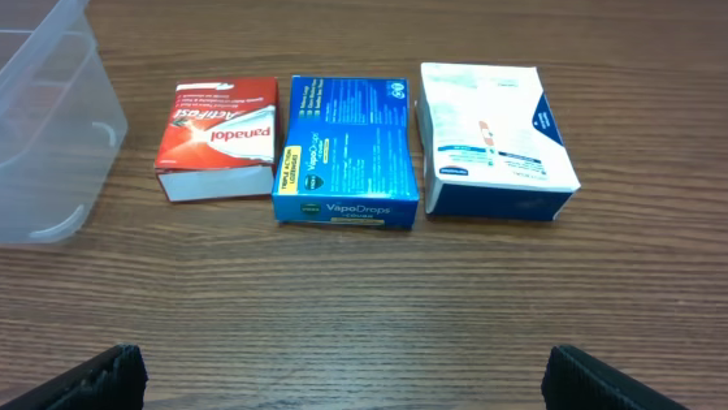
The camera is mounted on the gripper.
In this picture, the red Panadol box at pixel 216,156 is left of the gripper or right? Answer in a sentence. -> With the gripper as reference, the red Panadol box at pixel 216,156 sits to the left.
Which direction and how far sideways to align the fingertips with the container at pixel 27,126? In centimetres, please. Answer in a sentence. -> The arm's lateral step to align the jaws with the container at pixel 27,126 is 14.8 centimetres left.
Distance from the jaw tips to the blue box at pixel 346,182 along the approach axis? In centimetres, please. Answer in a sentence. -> The gripper's remaining advance to be level with the blue box at pixel 346,182 is 15.2 centimetres.
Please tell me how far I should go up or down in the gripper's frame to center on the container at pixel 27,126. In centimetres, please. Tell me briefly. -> It's 2.7 centimetres up in the gripper's frame.
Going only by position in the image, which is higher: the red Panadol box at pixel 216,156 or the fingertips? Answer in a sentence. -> The red Panadol box at pixel 216,156 is higher in the image.
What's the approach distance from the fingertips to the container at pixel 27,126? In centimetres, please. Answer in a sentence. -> The forward offset of the container at pixel 27,126 from the gripper's fingertips along the tool axis is 12.4 centimetres.
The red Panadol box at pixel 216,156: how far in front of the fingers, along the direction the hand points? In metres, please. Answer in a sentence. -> Counting only the direction the gripper points, the red Panadol box at pixel 216,156 is ahead of the jaw tips by 0.170 metres.
